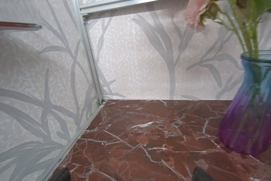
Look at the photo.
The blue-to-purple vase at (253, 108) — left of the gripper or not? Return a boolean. false
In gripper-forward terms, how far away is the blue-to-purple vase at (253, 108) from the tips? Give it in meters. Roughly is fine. The blue-to-purple vase at (253, 108): 0.18 meters.
